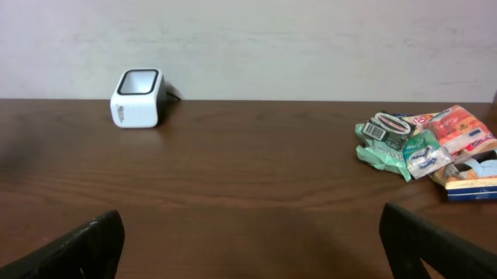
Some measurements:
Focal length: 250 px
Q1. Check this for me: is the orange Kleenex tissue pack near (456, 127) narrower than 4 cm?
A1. No.

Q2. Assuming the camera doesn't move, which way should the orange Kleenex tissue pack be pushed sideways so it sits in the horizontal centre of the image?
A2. Left.

